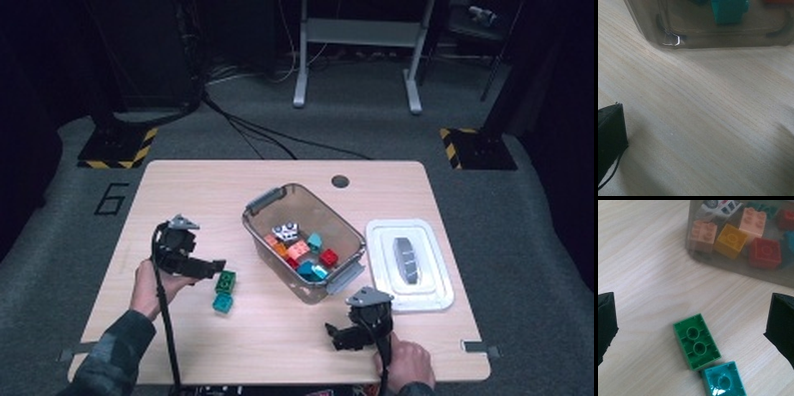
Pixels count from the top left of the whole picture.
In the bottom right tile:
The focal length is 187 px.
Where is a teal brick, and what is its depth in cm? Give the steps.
Pixel: (722, 380)
Edge pixels: (705, 388), (740, 377)
Span in pixels = sqrt((740 - 705)^2 + (388 - 377)^2) = 37 px
Actual span: about 3.4 cm
Depth = focal length * actual span / span in pixels = 187 * 3.4 / 37 = 17.2 cm
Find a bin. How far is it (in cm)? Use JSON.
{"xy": [751, 276], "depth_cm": 24.1}
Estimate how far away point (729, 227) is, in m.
0.17
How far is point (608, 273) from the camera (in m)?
0.23
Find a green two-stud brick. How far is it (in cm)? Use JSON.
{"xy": [696, 341], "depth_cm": 19.4}
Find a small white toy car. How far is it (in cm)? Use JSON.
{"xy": [718, 203], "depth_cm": 14.4}
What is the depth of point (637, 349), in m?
0.20
